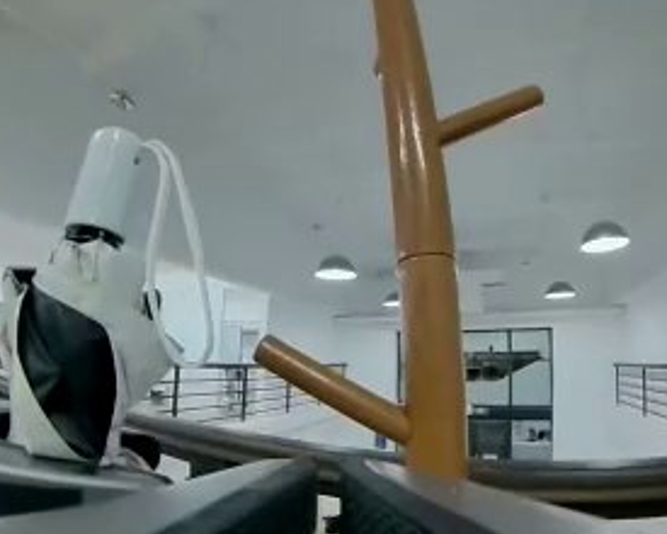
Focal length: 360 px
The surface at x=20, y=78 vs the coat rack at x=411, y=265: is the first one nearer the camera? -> No
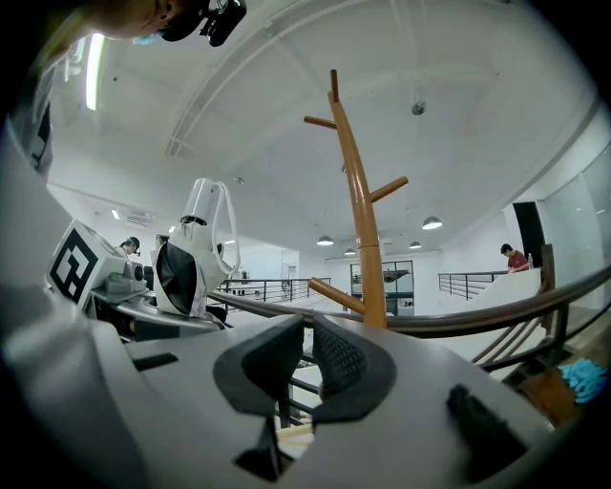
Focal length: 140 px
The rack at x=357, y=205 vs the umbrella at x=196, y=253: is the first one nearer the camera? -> No
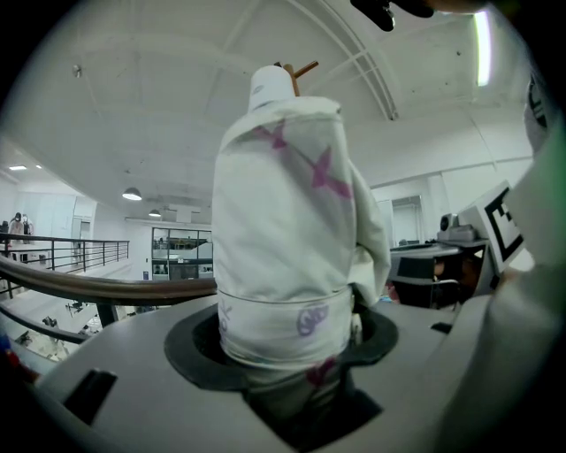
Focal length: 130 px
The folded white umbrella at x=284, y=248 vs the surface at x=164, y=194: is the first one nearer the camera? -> Yes
